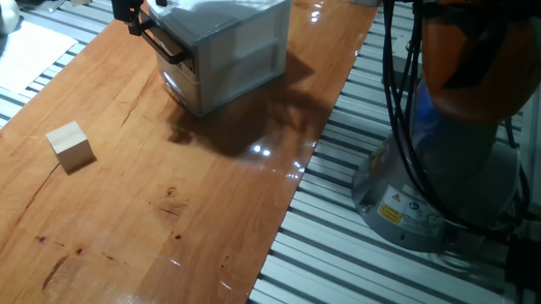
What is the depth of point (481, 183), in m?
0.659
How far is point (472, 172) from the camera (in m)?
0.648
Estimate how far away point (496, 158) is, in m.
0.650
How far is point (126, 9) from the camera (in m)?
0.736
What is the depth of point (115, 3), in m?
0.737
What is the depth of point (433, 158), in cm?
65.8
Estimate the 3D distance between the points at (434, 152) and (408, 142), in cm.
3.7
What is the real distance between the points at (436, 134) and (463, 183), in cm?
7.5
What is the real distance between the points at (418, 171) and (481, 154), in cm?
8.2
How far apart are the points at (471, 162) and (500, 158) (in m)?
0.045
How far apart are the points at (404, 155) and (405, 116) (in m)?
0.058
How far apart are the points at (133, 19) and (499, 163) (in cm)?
57.9
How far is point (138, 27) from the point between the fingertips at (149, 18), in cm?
5.2
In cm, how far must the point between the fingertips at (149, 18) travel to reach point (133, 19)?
6.8
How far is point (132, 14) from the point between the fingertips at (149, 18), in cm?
7.3
